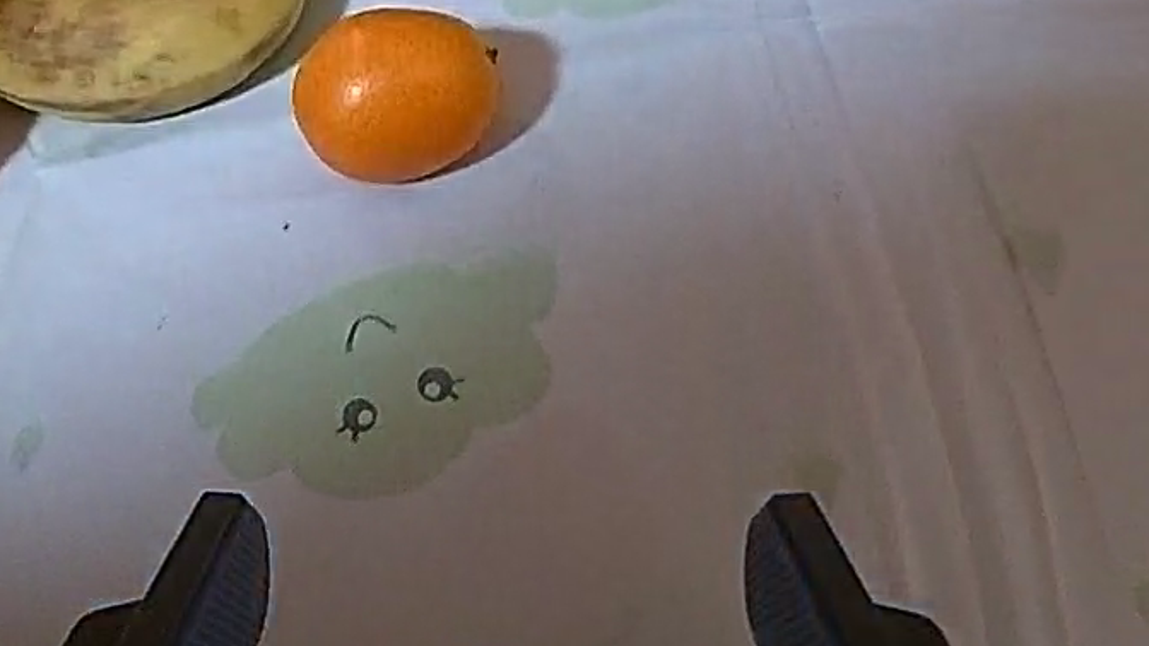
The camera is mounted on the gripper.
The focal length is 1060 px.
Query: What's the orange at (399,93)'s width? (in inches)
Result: 1.6 inches
